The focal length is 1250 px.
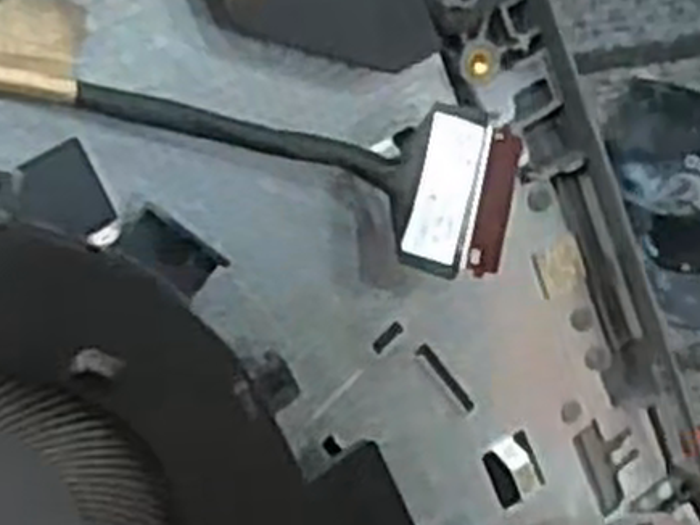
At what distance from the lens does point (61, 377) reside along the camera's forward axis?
121 mm

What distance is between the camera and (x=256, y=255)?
0.135m

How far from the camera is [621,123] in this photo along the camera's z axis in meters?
0.399

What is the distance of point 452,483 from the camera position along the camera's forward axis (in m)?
0.153

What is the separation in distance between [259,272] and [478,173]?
26 millimetres

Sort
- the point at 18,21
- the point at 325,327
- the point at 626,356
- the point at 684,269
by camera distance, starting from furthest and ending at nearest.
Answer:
the point at 684,269 > the point at 626,356 > the point at 325,327 > the point at 18,21

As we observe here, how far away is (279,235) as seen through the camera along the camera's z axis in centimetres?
13.5

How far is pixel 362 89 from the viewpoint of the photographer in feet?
0.447

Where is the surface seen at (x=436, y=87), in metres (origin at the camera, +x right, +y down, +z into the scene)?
(0.010, -0.020, 0.139)

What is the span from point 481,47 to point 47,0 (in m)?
0.047

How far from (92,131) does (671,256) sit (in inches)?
11.04

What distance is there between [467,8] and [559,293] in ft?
0.133

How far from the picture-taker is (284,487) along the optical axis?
0.134 metres

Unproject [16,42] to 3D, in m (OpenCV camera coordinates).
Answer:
(-0.031, -0.020, 0.118)

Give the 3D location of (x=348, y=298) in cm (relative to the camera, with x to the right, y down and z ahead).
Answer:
(0.0, 0.4, 14.1)

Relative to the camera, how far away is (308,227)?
5.39 inches

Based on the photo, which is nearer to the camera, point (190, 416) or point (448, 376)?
point (190, 416)

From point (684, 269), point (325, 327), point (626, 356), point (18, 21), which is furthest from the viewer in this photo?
point (684, 269)

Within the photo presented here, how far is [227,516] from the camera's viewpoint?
13.3 cm

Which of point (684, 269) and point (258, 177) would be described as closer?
point (258, 177)

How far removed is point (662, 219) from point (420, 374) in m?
0.250

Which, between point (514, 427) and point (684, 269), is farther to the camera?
point (684, 269)

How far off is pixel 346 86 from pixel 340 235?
17mm
